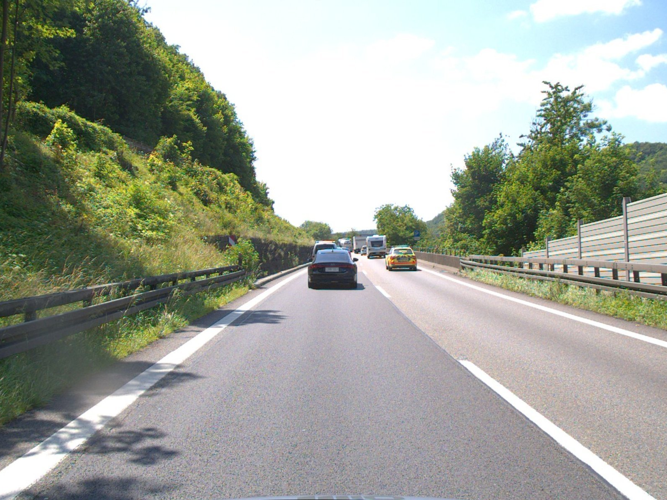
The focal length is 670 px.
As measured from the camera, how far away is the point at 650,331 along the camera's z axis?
505 inches

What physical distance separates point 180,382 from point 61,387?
128 cm

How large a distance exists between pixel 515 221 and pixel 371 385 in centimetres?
3784

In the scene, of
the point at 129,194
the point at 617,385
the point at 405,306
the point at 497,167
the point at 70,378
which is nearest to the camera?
the point at 70,378

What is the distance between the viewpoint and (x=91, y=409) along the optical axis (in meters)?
6.44

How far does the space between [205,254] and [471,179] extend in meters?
29.4

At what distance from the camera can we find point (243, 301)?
759 inches

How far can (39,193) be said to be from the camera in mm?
19974

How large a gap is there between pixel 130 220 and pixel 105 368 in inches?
535

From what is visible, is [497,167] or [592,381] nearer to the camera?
[592,381]

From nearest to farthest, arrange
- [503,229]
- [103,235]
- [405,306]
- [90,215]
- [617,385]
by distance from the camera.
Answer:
[617,385], [405,306], [103,235], [90,215], [503,229]

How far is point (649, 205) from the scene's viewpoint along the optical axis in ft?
61.8

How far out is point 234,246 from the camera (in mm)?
27490

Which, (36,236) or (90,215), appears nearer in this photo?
(36,236)

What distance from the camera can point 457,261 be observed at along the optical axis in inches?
1627

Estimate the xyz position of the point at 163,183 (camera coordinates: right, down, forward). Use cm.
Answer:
(-782, -291, 3071)

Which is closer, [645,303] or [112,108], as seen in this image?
[645,303]

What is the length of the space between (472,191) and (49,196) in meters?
34.8

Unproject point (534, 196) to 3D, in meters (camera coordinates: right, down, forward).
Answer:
(12.94, -3.30, 43.81)

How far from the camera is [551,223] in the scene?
120ft

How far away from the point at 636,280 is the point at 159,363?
1188 centimetres

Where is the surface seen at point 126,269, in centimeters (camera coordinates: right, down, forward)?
(-481, 44, 1554)

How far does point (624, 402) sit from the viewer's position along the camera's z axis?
6.99 meters
